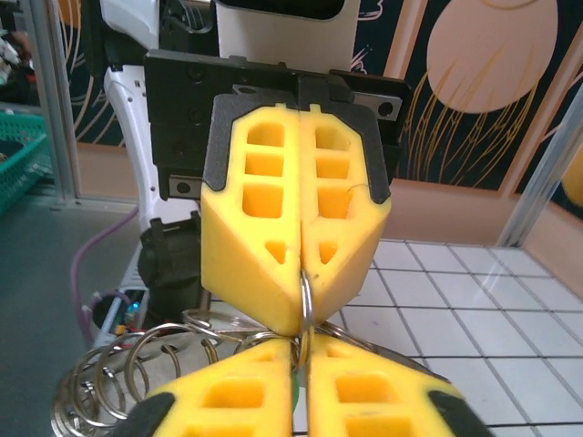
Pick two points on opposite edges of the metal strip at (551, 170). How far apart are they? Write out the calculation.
Physical size ≈ 5.4 cm
Opposite edges: (539, 164), (561, 176)
Size in the image = √((561 - 539)² + (176 - 164)²) = 25 px
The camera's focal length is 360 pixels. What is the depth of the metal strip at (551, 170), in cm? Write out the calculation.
Distance = focal length · physical size / size in the image = 360 · 5.4 / 25 = 77.8 cm
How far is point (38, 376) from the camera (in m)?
0.39
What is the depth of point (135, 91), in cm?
41.2
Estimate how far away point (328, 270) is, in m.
0.09
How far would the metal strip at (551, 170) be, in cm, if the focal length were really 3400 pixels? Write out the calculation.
Distance = focal length · physical size / size in the image = 3400 · 5.4 / 25 = 734.4 cm
